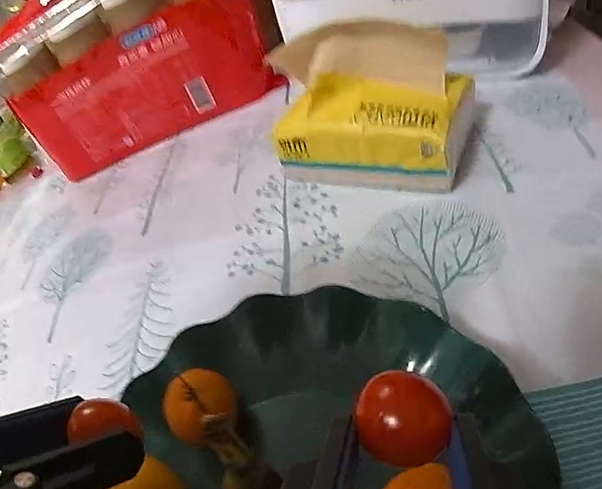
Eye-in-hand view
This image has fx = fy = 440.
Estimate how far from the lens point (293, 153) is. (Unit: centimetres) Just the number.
32.8
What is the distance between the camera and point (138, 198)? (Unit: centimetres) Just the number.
41.8
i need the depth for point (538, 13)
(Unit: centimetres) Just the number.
31.3
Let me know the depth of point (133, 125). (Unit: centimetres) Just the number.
45.9
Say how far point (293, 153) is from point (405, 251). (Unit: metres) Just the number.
0.118
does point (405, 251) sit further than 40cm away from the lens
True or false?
False.
